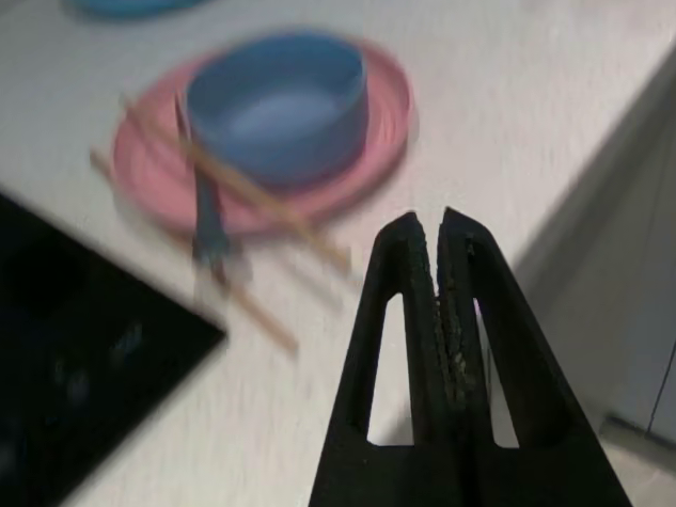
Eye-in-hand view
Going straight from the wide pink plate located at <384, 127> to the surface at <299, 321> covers 5.5 inches.
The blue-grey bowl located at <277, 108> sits 18.4 inches from the camera.
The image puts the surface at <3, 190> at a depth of 18.8 inches.
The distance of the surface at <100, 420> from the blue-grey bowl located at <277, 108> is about 9.0 inches.
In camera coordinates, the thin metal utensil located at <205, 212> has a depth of 15.5 inches.
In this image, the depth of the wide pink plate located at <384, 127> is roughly 17.2 inches.
